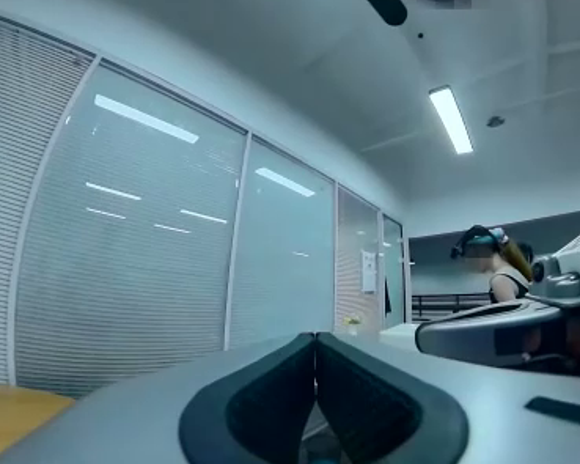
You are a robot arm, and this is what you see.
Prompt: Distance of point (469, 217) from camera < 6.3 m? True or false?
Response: True.

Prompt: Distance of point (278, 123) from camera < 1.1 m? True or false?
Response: False.

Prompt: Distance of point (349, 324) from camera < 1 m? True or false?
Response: False.

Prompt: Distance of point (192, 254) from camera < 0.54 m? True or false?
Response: False.

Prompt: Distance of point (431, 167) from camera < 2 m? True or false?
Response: False.

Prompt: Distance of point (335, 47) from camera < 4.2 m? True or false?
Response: True.

